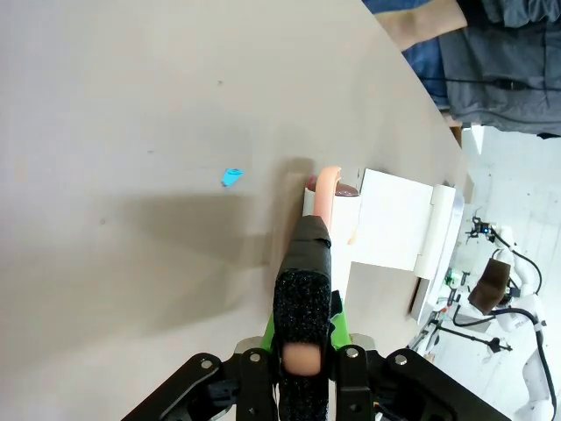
Does the camera see the surface at <408, 218> at a greater distance than the surface at <24, 174>?
yes

How much distance separates the camera from the surface at <26, 217>, in cm?
10.5 cm

In the actual world, the surface at <24, 174> is how far from the surface at <26, 217>, in cm?
1.8 cm

What is the distance between the surface at <518, 165> and the surface at <23, 193>, measured point to point, in cm?
439.6 cm

Need depth of the surface at <331, 52> from the camera. Use cm.
23.9 cm

camera to the surface at <518, 165> distance pls
Use cm.
316.8 cm

